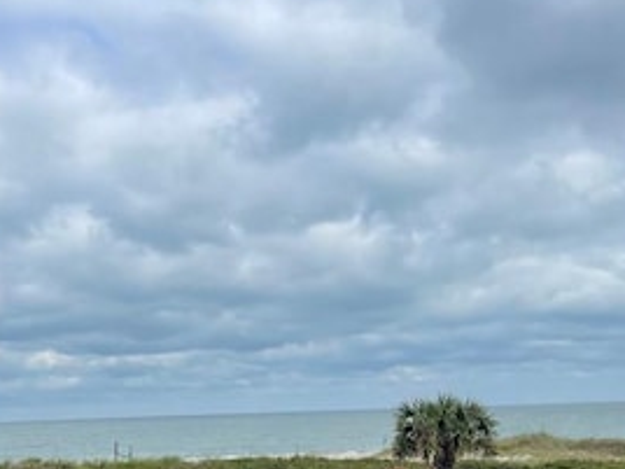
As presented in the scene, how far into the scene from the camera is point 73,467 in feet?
140

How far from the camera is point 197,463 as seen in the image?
4519cm

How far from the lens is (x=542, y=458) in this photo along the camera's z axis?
150 ft

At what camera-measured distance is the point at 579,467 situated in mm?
37527
